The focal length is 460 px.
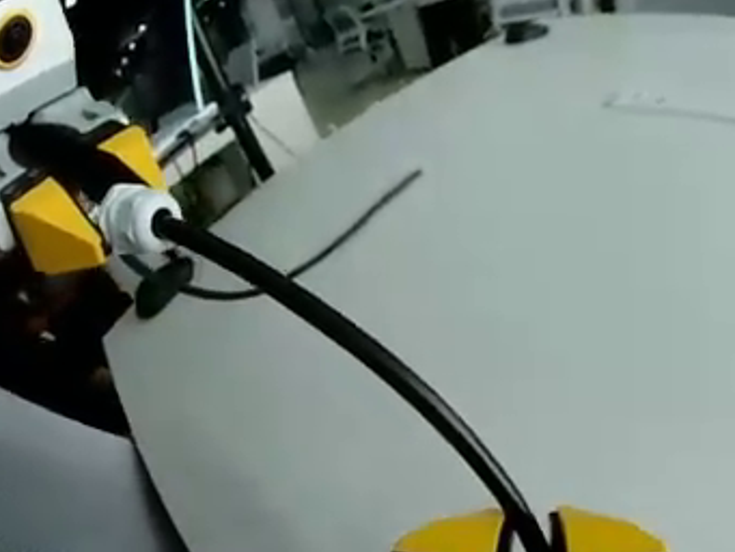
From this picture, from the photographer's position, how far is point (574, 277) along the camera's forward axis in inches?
10.62

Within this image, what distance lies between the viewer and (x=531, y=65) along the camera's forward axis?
0.671m

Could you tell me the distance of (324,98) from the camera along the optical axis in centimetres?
443.0

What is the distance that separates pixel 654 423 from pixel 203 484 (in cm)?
28.2

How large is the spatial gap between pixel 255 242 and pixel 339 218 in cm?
11.9

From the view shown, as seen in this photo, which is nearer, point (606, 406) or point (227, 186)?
point (606, 406)

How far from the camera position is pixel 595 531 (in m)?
0.074

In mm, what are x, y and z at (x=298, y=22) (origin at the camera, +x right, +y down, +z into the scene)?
(-1047, -3004, 4924)

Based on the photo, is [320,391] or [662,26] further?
[662,26]

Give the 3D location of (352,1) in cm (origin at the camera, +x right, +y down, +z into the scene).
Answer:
(-41.8, -325.7, 481.0)

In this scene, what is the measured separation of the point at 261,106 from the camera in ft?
6.118

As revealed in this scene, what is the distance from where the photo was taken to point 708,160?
0.980 feet

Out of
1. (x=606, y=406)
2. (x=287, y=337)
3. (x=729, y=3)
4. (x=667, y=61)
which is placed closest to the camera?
(x=606, y=406)

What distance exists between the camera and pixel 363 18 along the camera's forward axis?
434.0 centimetres

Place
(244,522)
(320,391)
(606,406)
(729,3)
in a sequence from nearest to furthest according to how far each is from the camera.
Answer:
(606,406) → (244,522) → (320,391) → (729,3)

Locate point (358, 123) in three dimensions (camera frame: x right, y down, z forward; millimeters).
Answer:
(-25, -251, 738)

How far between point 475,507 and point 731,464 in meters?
0.121

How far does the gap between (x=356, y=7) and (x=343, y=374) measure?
537.0cm

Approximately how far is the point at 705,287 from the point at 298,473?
26.8cm

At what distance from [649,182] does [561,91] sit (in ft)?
0.909

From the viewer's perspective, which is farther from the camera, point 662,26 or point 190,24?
point 662,26

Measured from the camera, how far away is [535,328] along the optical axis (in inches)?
9.95

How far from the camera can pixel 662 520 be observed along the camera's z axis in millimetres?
139
